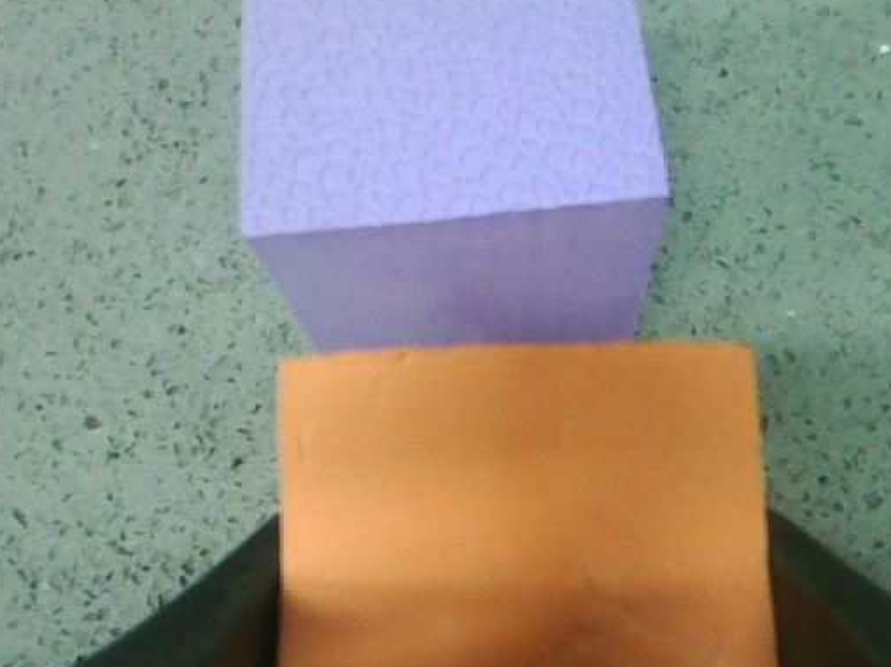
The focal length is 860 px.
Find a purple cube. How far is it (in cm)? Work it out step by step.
Position in the image: (454, 161)
Edges: (244, 169), (666, 169)
Apparent span = 666 - 244 = 422 px
True span: about 6.0 cm
Depth = focal length * true span / apparent span = 860 * 6.0 / 422 = 12.2 cm
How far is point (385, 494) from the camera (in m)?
0.097
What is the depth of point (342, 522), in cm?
9.6
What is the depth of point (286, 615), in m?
0.095
